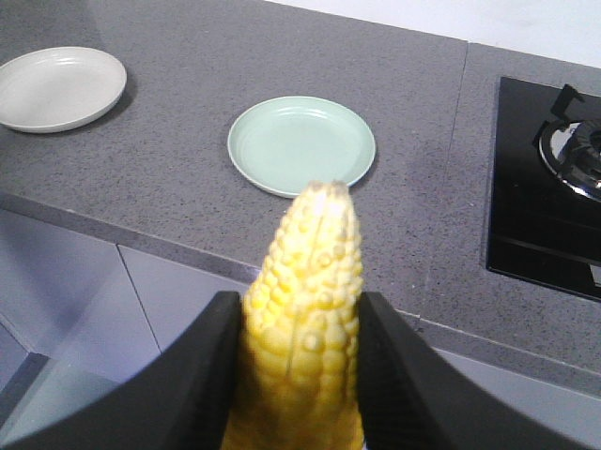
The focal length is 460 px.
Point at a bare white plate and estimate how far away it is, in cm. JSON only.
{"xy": [54, 89], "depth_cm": 70.1}
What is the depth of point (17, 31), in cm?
81.6
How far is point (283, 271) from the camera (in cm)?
10.8
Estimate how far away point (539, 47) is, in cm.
84.1
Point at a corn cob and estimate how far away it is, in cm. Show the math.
Pixel: (295, 397)
Endpoints: (243, 315), (357, 315)
Size in the image = 357 − 243 = 114 px
True size ≈ 2.6 cm
Distance = focal length × true size / size in the image = 460 × 2.6 / 114 = 10.5 cm
